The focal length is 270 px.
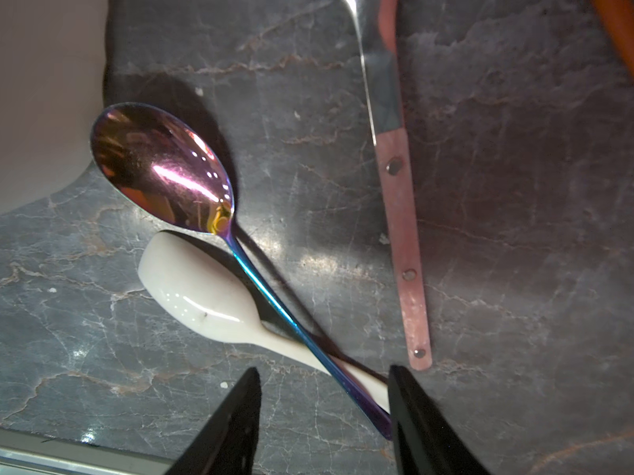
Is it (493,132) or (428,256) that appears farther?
(428,256)

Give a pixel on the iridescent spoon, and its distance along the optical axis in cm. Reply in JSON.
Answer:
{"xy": [163, 176], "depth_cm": 11.0}

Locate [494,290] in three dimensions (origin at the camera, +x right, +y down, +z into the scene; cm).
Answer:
(8.9, 2.5, 13.2)

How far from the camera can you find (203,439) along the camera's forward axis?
6.7 centimetres

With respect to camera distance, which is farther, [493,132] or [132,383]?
[132,383]

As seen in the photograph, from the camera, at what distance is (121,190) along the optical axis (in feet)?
0.367

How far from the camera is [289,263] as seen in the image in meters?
0.131

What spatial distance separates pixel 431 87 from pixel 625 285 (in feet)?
0.442

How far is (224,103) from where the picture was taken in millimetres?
106

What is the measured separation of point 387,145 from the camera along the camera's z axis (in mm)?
97

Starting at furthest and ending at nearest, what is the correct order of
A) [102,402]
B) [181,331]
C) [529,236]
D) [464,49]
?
[102,402] > [181,331] > [529,236] > [464,49]

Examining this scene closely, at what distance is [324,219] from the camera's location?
122 mm

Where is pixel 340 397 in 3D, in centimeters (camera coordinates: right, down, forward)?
(1.5, 9.1, 16.4)

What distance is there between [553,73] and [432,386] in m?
0.154

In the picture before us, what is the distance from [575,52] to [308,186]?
0.109m

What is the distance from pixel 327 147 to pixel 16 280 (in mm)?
172

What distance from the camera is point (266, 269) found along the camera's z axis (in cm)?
13.3

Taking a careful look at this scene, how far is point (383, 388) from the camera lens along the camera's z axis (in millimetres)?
154
